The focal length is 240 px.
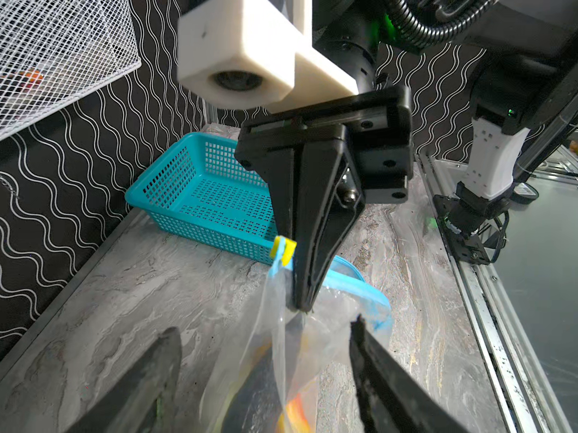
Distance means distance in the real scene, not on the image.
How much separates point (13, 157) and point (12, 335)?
26.5cm

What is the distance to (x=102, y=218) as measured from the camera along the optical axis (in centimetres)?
48.6

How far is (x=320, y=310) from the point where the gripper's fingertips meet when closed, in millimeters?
59

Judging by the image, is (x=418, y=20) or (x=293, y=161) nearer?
(x=293, y=161)

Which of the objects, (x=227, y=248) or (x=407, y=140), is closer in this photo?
(x=407, y=140)

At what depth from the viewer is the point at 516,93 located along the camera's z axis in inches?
13.06

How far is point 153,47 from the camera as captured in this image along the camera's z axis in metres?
0.535

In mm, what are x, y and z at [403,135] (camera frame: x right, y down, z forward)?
(59, -40, 132)

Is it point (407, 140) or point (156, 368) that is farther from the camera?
point (407, 140)

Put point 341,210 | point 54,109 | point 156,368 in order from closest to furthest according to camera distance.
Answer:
point 156,368
point 341,210
point 54,109

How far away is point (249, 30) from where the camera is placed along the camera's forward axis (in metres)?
0.063

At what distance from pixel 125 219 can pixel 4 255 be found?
221 millimetres

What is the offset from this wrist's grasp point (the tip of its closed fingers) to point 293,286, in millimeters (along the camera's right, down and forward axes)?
(12, -13, 29)

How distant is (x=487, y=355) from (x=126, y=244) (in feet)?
2.242

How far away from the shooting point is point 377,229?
23.82 inches

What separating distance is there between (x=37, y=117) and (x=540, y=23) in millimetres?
491

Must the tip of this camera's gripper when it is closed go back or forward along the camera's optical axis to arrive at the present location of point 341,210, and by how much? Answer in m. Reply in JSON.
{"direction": "forward", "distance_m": 0.065}

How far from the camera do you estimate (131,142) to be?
528 mm

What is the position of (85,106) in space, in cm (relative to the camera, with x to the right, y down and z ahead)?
(-37.3, -18.8, 40.1)

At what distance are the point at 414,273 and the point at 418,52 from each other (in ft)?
1.476

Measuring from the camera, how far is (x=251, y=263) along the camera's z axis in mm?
496

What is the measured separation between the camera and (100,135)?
44.2 centimetres

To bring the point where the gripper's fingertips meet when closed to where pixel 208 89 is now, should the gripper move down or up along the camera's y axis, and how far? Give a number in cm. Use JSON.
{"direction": "up", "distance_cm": 8.7}

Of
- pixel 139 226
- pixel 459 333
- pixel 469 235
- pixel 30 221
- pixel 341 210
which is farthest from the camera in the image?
pixel 469 235

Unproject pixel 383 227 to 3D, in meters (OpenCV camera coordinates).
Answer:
(0.223, 0.022, 0.612)

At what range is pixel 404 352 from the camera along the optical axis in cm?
43.1

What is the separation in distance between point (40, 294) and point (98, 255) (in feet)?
0.343
